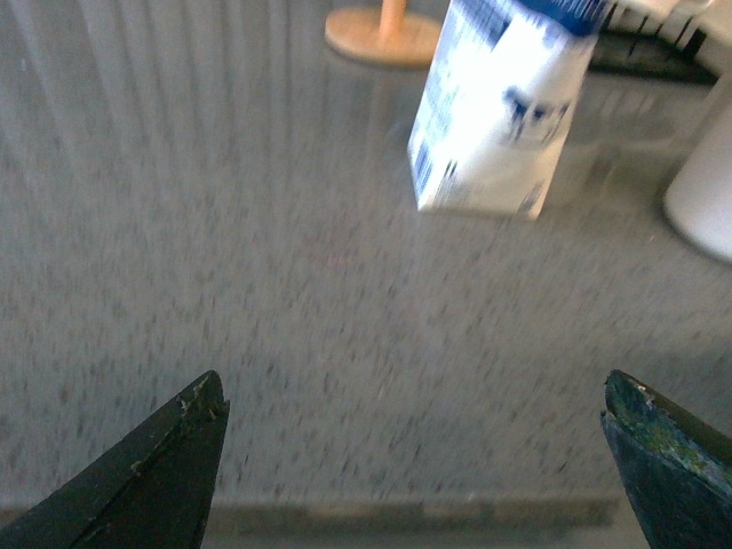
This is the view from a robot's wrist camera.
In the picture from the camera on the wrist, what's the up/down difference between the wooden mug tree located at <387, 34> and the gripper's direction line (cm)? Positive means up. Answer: 6
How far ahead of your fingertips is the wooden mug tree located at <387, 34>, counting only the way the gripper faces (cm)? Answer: 42
